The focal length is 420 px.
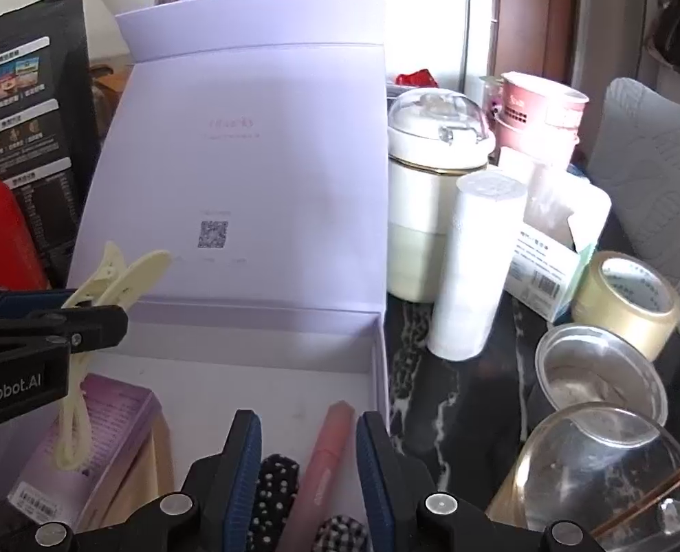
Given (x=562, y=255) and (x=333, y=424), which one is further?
(x=562, y=255)

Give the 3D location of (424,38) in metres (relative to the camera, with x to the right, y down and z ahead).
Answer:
(0.181, -0.491, 0.766)

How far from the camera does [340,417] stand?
0.239 metres

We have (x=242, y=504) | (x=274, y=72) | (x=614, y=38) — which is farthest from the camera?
(x=614, y=38)

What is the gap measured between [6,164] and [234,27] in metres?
0.214

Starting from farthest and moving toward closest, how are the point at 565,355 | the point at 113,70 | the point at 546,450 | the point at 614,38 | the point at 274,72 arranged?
the point at 614,38
the point at 113,70
the point at 274,72
the point at 565,355
the point at 546,450

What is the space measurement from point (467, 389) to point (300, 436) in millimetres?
122

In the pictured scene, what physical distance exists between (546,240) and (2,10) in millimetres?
613

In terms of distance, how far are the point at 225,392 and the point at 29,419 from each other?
136 mm

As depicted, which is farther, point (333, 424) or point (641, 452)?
point (333, 424)

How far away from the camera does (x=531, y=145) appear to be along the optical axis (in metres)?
0.344

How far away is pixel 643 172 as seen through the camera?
0.520 meters

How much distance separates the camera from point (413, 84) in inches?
26.46

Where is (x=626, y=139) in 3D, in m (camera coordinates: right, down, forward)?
(0.485, -0.240, 0.572)

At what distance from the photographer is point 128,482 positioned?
17.0 centimetres

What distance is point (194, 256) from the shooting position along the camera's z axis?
26.2cm

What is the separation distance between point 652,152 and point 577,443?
604 millimetres

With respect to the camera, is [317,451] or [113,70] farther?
[113,70]

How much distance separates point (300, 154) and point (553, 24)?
3741 millimetres

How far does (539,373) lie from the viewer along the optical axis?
0.723 feet

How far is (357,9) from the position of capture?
0.942 feet

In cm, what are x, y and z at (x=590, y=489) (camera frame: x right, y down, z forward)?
(10.3, 8.2, 13.2)

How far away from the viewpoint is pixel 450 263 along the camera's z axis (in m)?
0.266
